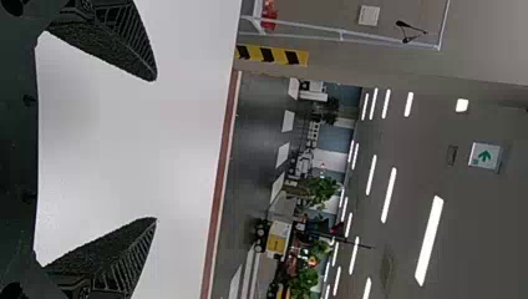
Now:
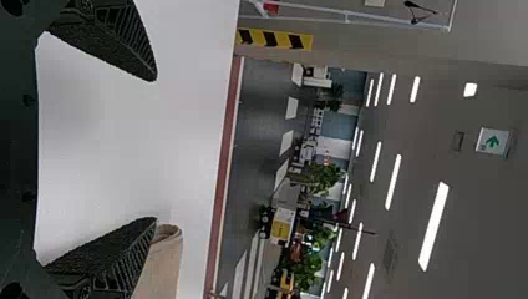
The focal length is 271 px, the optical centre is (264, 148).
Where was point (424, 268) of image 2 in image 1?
[420, 283]
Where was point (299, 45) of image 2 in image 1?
[295, 61]
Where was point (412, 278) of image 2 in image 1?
[410, 293]
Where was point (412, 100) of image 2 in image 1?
[406, 114]
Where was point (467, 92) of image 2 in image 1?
[459, 108]
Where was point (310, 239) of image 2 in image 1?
[306, 253]
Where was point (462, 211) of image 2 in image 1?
[457, 225]
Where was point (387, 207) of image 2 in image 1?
[383, 221]
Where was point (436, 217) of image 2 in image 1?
[432, 231]
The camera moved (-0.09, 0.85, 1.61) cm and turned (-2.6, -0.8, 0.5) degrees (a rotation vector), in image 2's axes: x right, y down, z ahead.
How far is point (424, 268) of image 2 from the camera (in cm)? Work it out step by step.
Same point in image 1: (420, 283)
Lens distortion: small
With the camera's turn undone = (420, 283) rotated by (2.6, 0.8, -0.5) degrees = (423, 268)
Shift in x = 423 − 424 = -1 px, too small to triangulate
Estimated depth ≈ 367.6 cm
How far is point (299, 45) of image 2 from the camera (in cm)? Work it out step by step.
Same point in image 1: (295, 61)
Lens distortion: small
With the camera's turn undone = (295, 61) rotated by (2.6, 0.8, -0.5) degrees = (299, 47)
Shift in y = 47 − 45 = 2 px, too small to triangulate
Estimated depth ≈ 192.6 cm
